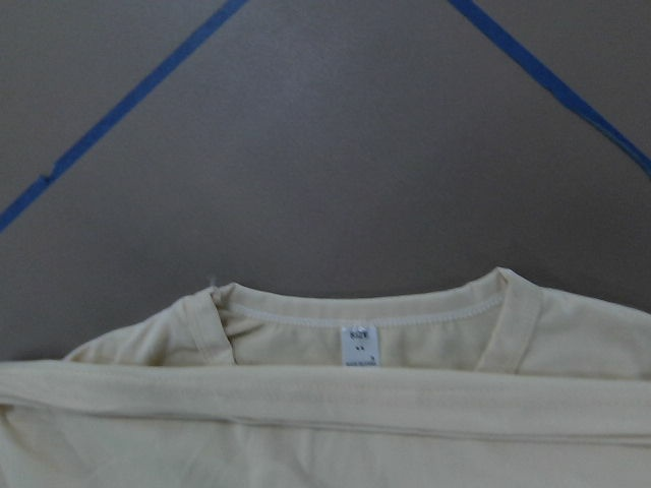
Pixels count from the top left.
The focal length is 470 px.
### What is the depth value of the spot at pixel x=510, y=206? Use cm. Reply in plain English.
Maybe 26.3 centimeters.

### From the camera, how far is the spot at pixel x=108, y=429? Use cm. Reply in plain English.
Looks like 27.7 centimeters.

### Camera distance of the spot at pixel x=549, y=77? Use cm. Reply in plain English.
The camera is 26.9 centimeters from the spot at pixel x=549, y=77.

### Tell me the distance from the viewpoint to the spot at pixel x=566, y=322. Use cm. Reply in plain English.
The camera is 25.1 centimeters from the spot at pixel x=566, y=322.

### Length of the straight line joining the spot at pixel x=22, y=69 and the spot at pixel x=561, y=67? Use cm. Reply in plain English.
About 34.9 centimeters apart.

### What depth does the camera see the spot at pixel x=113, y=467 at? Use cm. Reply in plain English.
Somewhere near 27.3 centimeters.

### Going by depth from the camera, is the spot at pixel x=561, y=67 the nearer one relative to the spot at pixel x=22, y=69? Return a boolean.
True

